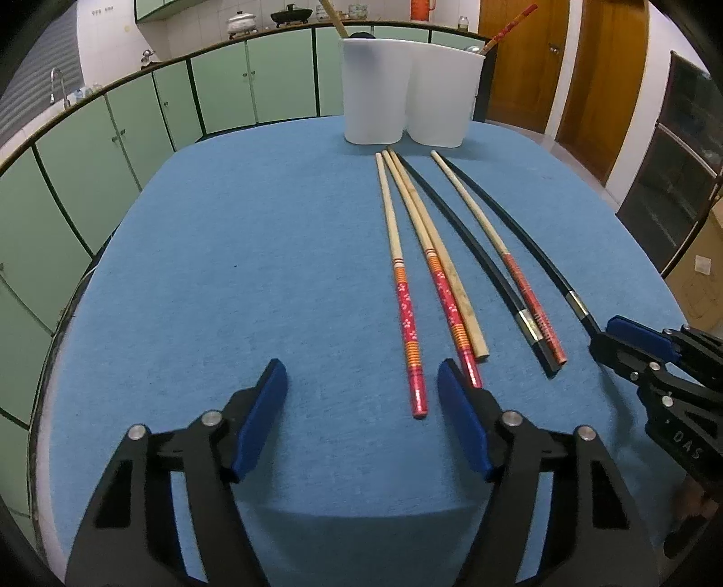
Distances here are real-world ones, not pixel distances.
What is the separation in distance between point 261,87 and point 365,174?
77.38 inches

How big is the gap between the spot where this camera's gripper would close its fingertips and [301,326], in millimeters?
38

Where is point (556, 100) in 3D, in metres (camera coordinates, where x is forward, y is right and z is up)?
(1.687, 1.891, 1.924)

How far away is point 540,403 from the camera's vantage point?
111 mm

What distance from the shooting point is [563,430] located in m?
0.101

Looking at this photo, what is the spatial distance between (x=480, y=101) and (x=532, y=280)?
80.93 inches

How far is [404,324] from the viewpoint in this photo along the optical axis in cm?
13.7

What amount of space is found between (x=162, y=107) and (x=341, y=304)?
78.20 inches

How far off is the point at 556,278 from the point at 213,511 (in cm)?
21.2

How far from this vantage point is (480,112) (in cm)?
156.4

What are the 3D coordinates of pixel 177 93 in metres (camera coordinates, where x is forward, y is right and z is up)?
(1.193, -1.276, 1.398)

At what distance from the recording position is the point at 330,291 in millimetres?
153

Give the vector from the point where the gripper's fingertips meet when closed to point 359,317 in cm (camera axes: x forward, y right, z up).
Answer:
(1.3, -0.2, 2.4)

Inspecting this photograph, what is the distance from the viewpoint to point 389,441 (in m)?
0.105

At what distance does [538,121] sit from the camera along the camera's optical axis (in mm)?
1955

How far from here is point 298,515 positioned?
8.5cm

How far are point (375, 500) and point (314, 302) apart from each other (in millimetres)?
104

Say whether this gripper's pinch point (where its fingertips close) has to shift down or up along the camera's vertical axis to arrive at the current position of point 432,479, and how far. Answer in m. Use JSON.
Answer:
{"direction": "down", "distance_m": 0.041}

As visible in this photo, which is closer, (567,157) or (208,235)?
(208,235)

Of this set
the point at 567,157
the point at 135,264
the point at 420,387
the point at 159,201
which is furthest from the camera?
the point at 567,157

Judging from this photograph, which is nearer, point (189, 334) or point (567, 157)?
point (189, 334)

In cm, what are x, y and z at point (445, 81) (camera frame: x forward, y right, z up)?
(21.2, 8.4, 21.9)

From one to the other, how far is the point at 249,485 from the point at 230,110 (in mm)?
2289

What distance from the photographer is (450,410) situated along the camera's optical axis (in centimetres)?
10.0

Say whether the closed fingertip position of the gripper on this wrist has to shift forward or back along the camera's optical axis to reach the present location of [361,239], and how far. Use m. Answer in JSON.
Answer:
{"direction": "forward", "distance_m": 0.049}

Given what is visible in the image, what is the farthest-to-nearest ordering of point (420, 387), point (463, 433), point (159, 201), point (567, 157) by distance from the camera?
1. point (567, 157)
2. point (159, 201)
3. point (420, 387)
4. point (463, 433)

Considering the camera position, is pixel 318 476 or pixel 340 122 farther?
pixel 340 122
